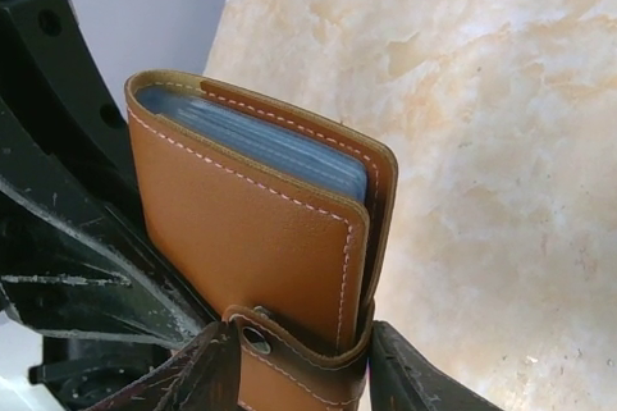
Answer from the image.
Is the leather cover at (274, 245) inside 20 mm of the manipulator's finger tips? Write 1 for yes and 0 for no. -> 0
